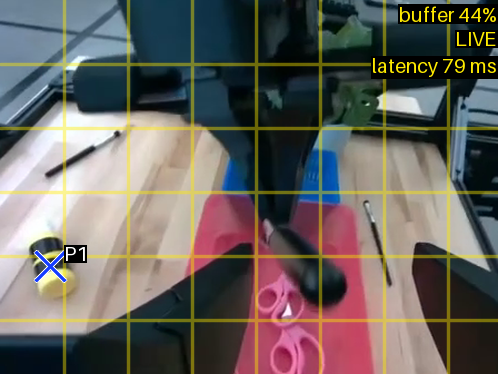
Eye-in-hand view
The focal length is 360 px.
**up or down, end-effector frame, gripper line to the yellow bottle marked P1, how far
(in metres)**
0.15 m down

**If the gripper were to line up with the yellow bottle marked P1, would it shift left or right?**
left

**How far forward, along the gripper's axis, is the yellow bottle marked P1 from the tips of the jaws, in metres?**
0.24 m

